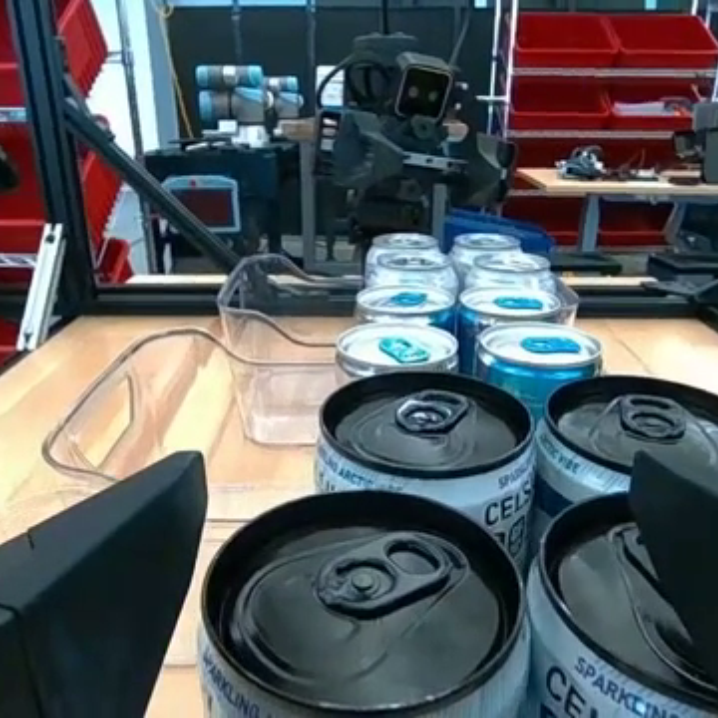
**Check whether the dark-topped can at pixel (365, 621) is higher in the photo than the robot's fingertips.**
No

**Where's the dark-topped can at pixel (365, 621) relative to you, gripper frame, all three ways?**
Left: 0.4 in / down: 1.1 in / back: 0.2 in

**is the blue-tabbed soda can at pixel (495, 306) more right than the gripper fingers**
Yes

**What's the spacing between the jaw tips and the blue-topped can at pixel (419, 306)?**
Roughly 9.2 in

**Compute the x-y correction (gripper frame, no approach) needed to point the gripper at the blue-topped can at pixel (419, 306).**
Right: 0.8 in / down: 1.4 in

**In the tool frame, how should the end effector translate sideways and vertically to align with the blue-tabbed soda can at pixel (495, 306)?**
Right: 2.3 in / down: 1.4 in

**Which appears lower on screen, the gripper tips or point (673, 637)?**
Point (673, 637)

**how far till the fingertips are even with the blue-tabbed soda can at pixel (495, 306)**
Roughly 8.9 in

